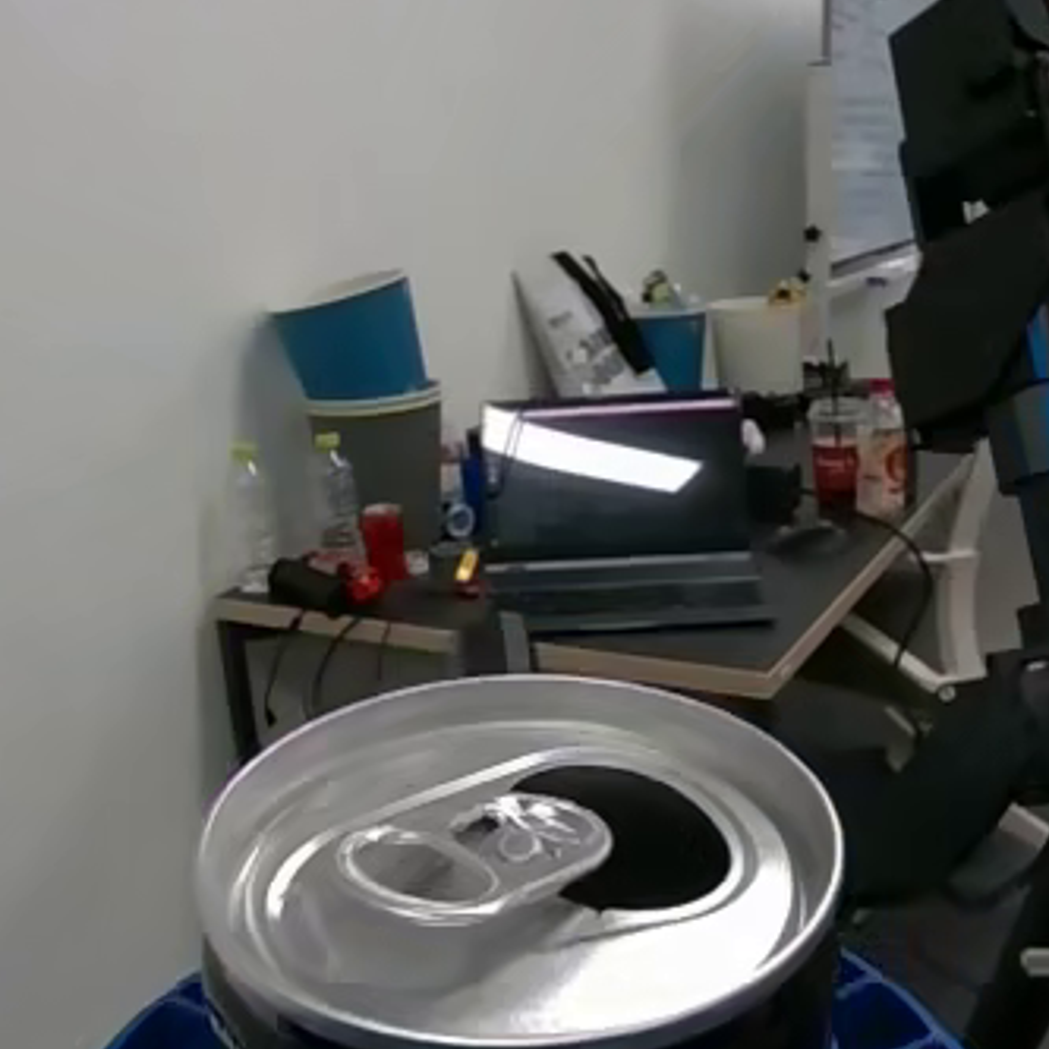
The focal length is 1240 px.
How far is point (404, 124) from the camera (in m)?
1.958
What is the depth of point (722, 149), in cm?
305.4
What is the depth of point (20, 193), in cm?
137.0
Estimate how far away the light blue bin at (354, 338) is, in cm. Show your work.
Physical size ≈ 18.6 cm
Opposite edges: (288, 353), (418, 328)
Apparent size = sqrt((418 - 288)^2 + (353 - 328)^2) = 132 px
Distance from the camera = focal length * physical size / apparent size = 1240 * 18.6 / 132 = 174.7 cm
